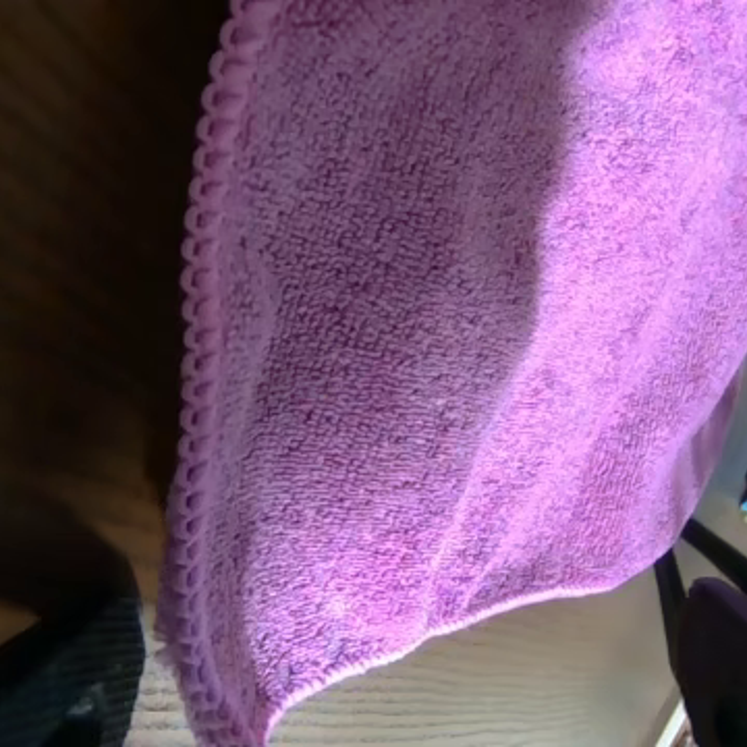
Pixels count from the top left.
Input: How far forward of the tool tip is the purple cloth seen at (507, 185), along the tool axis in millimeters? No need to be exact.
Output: 53mm
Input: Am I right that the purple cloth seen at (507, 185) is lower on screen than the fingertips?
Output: no
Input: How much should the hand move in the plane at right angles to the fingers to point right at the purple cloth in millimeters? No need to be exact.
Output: right 21mm, up 50mm
